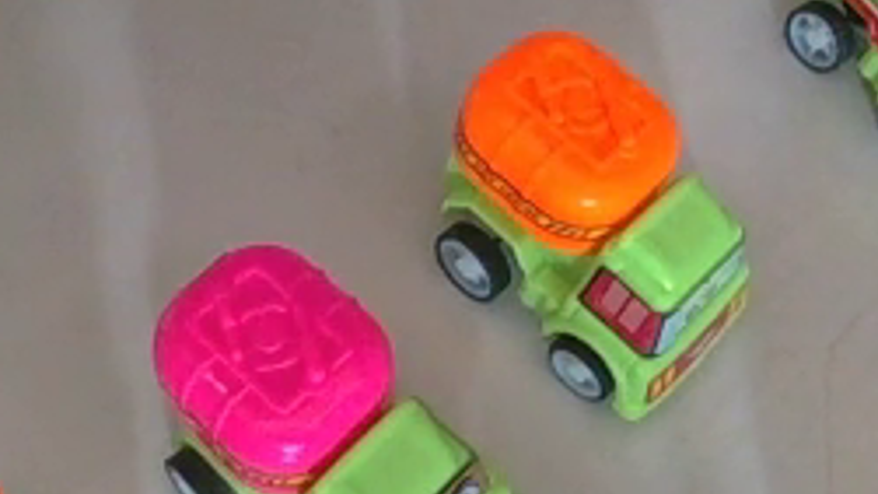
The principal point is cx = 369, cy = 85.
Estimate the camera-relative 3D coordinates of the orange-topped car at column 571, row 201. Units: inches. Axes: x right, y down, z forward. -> (1.1, 0.6, 7.4)
